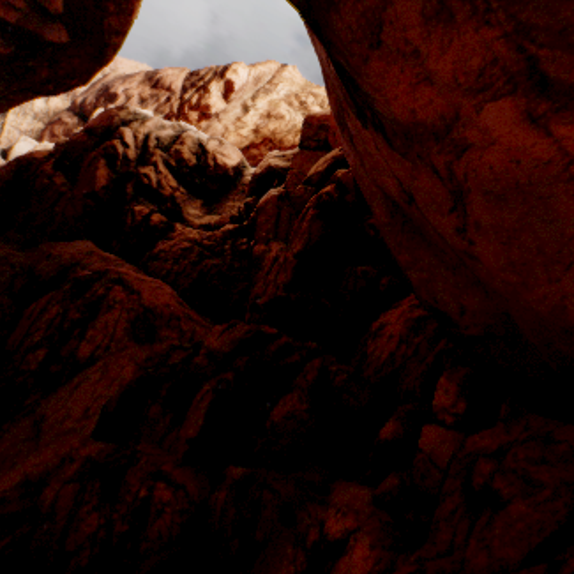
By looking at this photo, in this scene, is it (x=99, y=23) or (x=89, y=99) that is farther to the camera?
(x=89, y=99)

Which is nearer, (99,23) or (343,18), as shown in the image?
(343,18)

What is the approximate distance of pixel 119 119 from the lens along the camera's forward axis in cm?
3491

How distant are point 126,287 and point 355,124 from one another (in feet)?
51.5

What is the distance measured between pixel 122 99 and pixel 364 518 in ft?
125

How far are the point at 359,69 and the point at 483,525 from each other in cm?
638

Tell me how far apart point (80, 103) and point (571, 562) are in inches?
1795

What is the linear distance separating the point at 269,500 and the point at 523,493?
21.7 ft

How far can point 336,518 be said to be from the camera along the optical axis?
12.4m

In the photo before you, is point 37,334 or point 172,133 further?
point 172,133

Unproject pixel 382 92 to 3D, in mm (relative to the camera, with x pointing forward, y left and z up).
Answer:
(7578, -1350, 2775)

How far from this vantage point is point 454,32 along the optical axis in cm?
582

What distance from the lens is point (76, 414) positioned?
808 inches

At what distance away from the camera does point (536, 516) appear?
7345 mm

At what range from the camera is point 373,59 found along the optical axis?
22.3ft

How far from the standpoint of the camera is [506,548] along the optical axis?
7392mm

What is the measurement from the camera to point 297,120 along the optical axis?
40768mm

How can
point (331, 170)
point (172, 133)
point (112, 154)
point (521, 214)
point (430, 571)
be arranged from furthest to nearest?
point (172, 133) > point (112, 154) > point (331, 170) > point (430, 571) > point (521, 214)

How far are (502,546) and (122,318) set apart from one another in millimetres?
17757

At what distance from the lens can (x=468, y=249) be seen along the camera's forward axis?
9.26 m

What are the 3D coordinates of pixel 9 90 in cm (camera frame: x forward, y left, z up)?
(2186, 1095, 786)

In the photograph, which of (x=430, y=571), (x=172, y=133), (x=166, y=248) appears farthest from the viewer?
(x=172, y=133)

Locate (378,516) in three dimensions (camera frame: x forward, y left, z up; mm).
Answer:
(12173, -1856, -4373)
